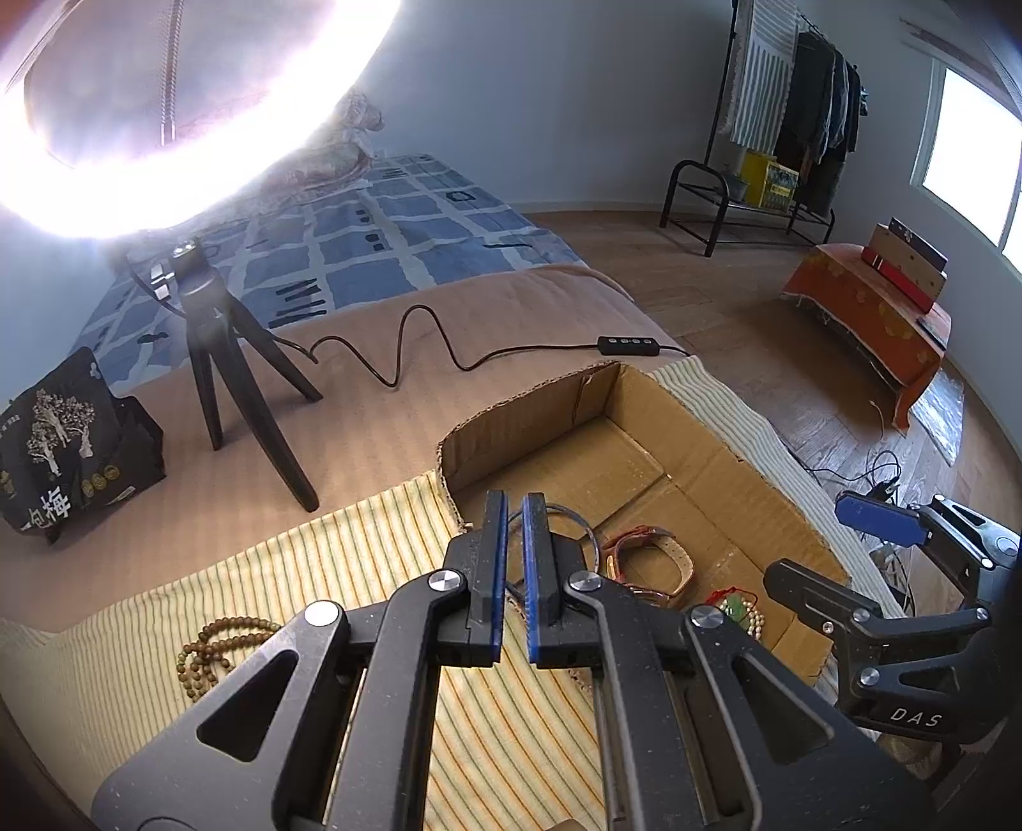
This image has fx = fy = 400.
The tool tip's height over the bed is 13.3 cm.
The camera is 25.0 cm above the bed.
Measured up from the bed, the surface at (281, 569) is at 0.0 cm.
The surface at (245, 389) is 9.4 cm above the bed.
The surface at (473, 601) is 16.7 cm above the bed.
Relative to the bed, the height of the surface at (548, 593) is 17.0 cm.
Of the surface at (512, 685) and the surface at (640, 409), the surface at (512, 685) is lower.
